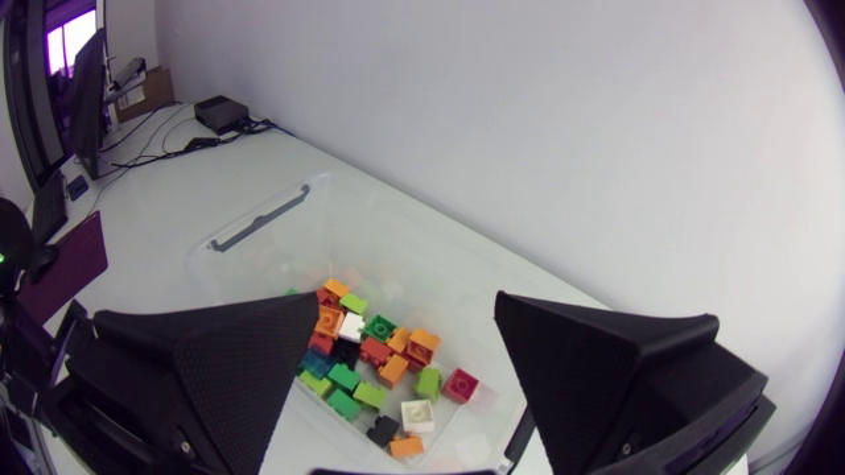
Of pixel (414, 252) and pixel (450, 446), pixel (414, 252) is higher.
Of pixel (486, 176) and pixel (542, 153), pixel (542, 153) is higher.
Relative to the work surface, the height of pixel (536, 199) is 10.9 centimetres.
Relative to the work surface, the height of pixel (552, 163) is 18.0 centimetres.
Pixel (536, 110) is 24.6 centimetres above the work surface.
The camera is 35.3 centimetres above the work surface.
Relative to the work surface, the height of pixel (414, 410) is 2.4 centimetres.
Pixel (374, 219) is 15.4 centimetres above the work surface.
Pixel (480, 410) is 0.0 centimetres above the work surface.
